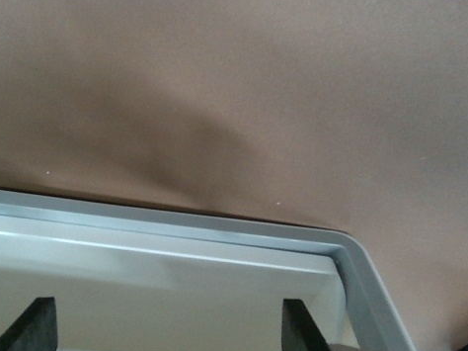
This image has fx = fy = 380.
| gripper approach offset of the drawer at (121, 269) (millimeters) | 42 |
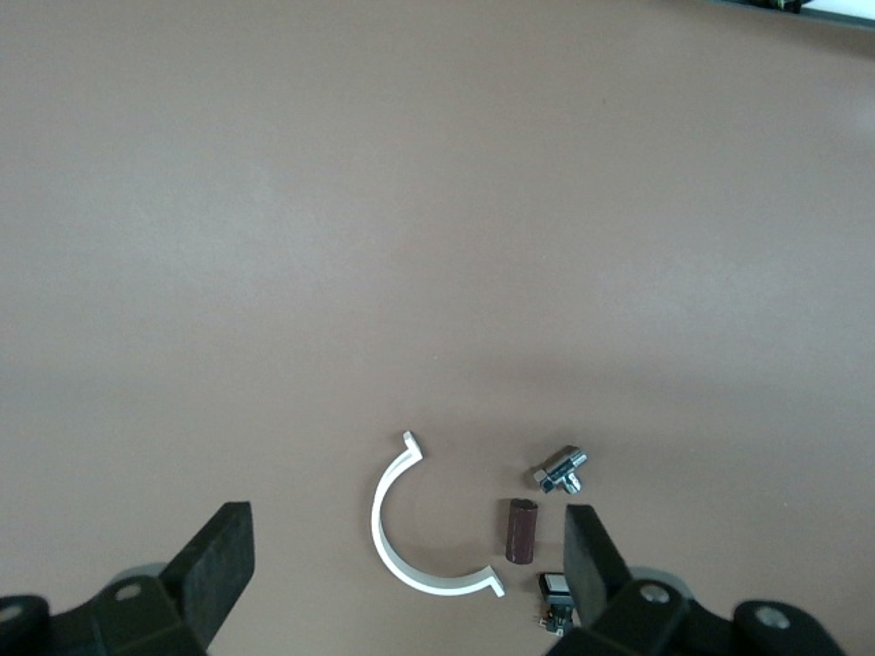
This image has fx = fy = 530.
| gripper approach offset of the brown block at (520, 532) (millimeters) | 372 |
